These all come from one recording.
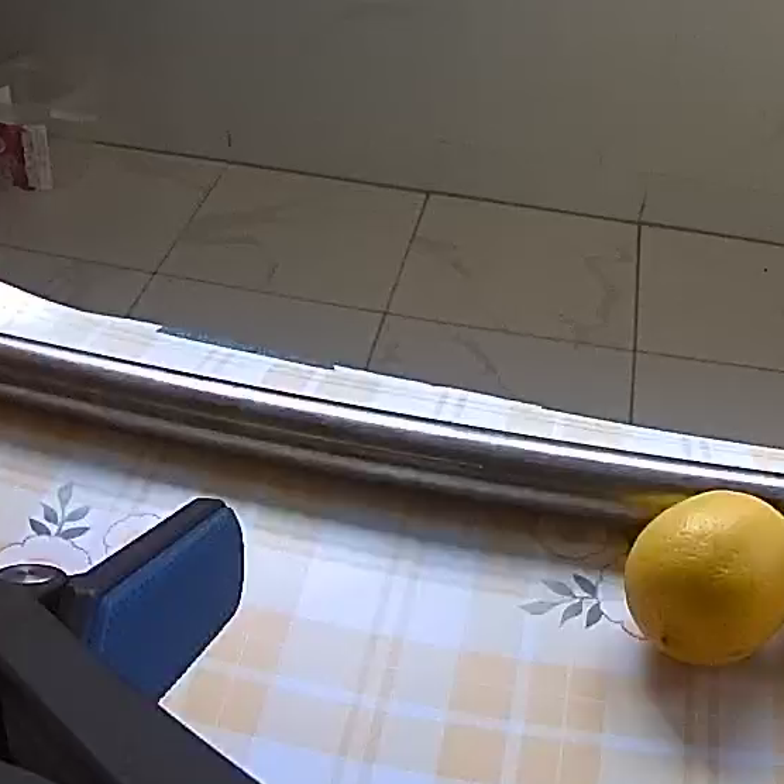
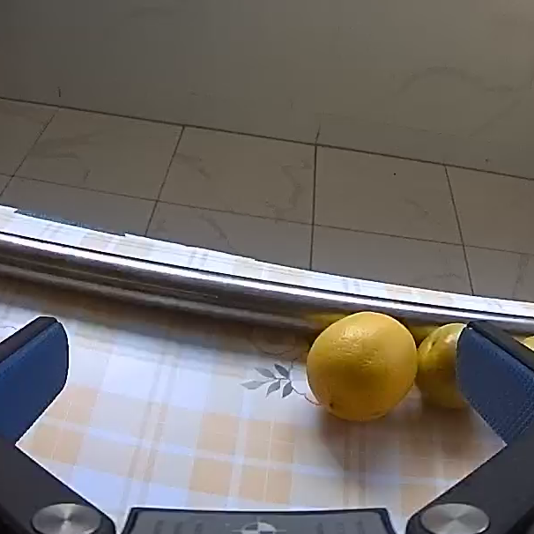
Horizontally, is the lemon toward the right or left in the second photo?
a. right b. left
a.

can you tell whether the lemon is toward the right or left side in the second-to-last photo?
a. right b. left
a.

